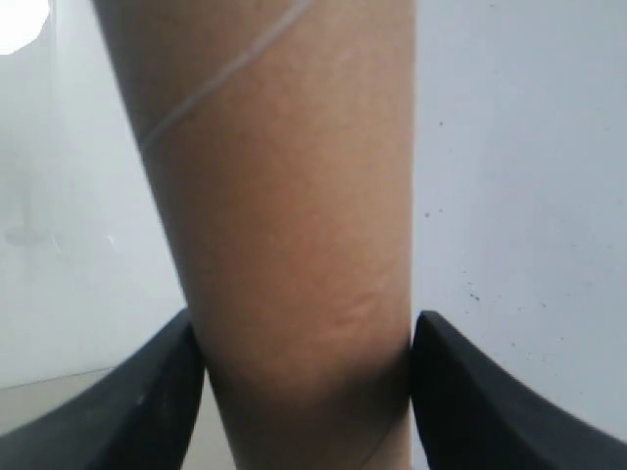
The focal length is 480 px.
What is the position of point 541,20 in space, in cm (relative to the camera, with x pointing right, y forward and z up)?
(26.2, 55.7, 22.3)

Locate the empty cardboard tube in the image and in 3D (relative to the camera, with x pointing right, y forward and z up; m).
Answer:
[284,175], at (-0.004, 0.075, 0.006)

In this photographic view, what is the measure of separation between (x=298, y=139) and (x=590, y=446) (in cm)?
5.8

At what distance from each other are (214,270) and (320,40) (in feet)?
0.14

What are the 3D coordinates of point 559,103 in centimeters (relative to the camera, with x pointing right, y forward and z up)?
(28.2, 55.5, 12.8)

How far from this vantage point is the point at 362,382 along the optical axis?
0.326 feet

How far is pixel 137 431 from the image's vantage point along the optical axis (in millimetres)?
73

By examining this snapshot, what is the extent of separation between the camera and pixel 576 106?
0.54 metres

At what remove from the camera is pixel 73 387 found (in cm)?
98.9

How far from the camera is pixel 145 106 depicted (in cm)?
7.6

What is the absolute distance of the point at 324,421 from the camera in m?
0.10

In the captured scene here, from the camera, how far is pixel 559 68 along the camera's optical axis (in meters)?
0.55

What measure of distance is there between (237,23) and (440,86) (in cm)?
64.6

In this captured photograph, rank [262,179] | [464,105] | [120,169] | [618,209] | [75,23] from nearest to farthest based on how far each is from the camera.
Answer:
[262,179] < [618,209] < [464,105] < [75,23] < [120,169]

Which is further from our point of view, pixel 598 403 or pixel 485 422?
pixel 598 403

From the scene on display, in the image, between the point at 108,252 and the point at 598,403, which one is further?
the point at 108,252

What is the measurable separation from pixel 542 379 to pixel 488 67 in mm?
401

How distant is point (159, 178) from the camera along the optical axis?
0.272 feet
